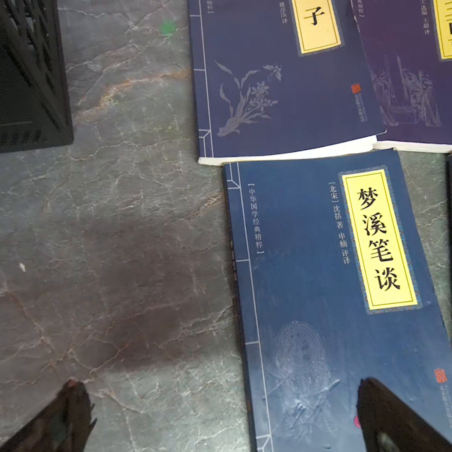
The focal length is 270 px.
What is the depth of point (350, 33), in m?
0.21
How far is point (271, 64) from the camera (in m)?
0.21
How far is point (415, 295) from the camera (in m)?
0.19
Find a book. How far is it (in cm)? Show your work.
Pixel: (342, 320)
Endpoints: (240, 320), (435, 295)
Span in pixels = √((435 - 240)² + (320 - 295)²) = 197 px
Physical span ≈ 13.5 cm
Depth = focal length · physical span / span in pixels = 270 · 13.5 / 197 = 18.5 cm
